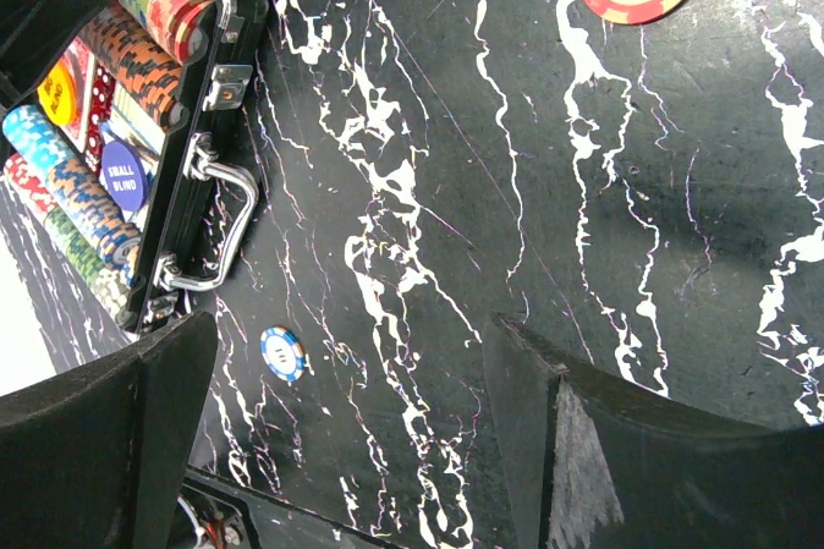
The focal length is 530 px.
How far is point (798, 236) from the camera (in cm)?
17.2
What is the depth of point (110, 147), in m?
0.345
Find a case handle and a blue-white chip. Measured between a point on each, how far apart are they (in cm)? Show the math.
Case handle: at (221, 225), depth ≈ 36.4 cm
Blue-white chip: at (283, 353), depth ≈ 36.1 cm
Offset in the image plane ≈ 9.7 cm
Depth offset = 36.4 − 36.1 = 0.3 cm
Straight-line distance = √(offset in the image plane² + depth offset²) = √(9.7² + 0.3²) = 9.7 cm
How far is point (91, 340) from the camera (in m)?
0.574
